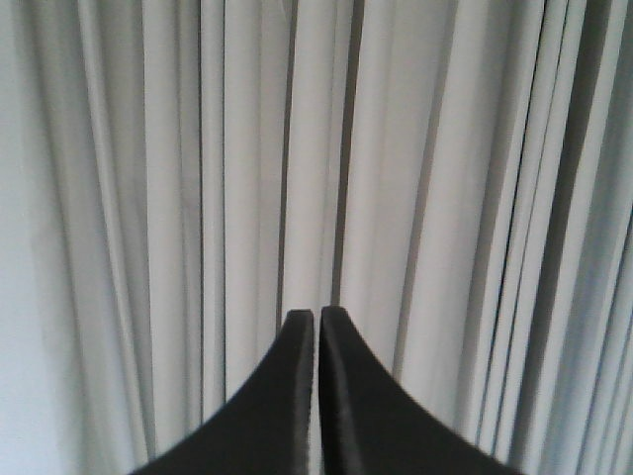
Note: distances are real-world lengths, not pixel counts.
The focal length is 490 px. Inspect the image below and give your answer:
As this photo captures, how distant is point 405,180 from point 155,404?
0.70 m

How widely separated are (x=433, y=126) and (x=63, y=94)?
2.050 feet

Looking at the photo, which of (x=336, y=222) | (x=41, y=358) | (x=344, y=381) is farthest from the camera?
(x=336, y=222)

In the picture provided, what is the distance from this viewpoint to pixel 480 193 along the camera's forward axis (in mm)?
914

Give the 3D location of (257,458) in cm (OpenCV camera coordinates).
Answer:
(-0.7, 3.0, 6.1)

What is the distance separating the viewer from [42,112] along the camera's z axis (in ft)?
2.42

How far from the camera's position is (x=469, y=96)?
2.756ft

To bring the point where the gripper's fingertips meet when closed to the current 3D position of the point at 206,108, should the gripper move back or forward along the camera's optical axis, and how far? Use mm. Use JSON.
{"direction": "forward", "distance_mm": 684}

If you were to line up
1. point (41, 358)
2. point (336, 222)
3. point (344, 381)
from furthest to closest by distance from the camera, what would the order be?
point (336, 222)
point (41, 358)
point (344, 381)

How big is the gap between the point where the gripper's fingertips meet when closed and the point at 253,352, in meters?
0.93

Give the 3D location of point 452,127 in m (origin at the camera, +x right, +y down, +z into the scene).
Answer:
(0.232, -0.162, 0.845)

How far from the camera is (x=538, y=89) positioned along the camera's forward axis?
831 millimetres

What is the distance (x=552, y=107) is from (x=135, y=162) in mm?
720

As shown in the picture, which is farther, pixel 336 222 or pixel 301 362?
pixel 336 222

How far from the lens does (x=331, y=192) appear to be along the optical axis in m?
0.93

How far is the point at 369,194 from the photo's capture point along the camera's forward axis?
2.986 ft

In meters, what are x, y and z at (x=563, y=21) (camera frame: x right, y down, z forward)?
(0.377, -0.308, 0.761)

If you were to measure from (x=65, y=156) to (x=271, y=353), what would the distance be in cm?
81.0

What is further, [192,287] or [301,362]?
[192,287]

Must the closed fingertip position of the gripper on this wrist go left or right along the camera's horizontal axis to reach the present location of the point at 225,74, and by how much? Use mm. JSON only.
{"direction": "left", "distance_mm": 147}

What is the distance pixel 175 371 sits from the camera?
3.340ft

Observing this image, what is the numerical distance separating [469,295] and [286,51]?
1.918ft

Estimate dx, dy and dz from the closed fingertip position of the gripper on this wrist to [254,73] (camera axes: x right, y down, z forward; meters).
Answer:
(-0.099, -0.262, 0.651)

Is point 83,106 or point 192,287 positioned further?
point 192,287

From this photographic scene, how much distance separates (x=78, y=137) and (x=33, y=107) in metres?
0.09

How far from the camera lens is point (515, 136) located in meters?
0.85

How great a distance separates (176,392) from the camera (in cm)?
103.7
